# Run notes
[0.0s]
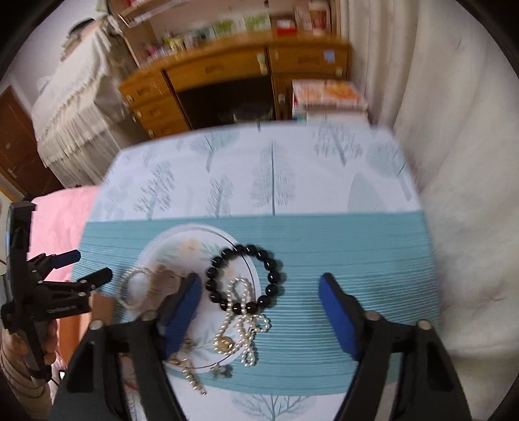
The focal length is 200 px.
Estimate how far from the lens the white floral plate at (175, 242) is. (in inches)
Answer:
That's 10.7 inches.
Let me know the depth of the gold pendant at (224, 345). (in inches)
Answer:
7.8 inches.
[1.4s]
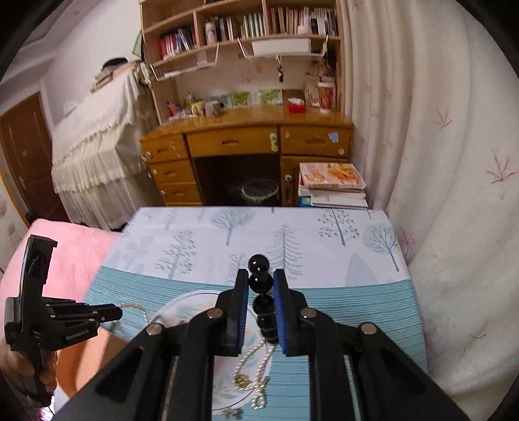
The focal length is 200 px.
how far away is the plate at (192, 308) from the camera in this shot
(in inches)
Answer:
It's roughly 11.4 inches from the lens.
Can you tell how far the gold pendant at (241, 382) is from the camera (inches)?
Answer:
Close to 7.9 inches.
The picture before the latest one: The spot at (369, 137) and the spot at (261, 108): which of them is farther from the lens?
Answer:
My answer is the spot at (261, 108).
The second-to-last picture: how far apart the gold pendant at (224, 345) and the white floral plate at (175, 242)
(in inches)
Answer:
About 6.3 inches apart.
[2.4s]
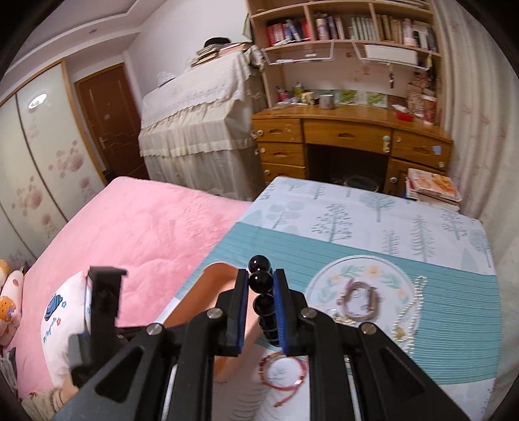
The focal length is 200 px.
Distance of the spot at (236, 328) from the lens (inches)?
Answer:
About 2.7 inches.
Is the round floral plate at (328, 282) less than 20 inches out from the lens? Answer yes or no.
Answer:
yes
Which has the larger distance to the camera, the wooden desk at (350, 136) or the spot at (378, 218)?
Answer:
The wooden desk at (350, 136) sits farther back.
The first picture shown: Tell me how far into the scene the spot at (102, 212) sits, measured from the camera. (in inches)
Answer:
13.2 inches, roughly.
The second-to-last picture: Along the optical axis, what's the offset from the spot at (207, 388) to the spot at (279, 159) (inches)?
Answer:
Estimated 39.3 inches.
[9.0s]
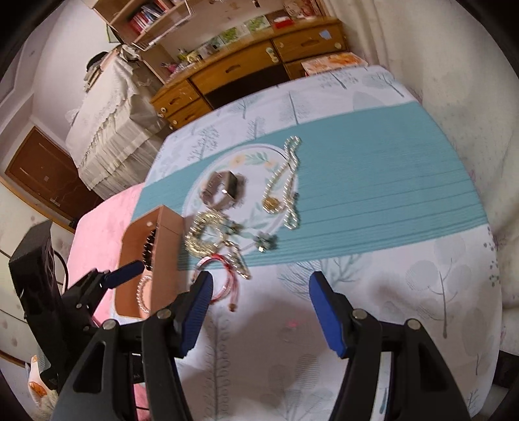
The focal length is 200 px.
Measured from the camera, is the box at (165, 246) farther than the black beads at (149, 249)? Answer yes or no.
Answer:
no
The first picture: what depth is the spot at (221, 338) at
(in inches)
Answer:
Looks like 8.0 inches.
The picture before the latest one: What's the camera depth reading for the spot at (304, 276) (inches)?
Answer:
About 13.1 inches.
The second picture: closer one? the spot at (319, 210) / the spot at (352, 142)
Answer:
It looks like the spot at (319, 210) is nearer.
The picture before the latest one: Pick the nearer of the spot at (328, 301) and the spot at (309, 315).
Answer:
The closer one is the spot at (309, 315).
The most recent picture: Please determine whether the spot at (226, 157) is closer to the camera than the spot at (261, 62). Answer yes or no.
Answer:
yes
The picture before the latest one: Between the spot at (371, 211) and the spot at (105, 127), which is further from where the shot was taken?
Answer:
The spot at (105, 127), I'd say.
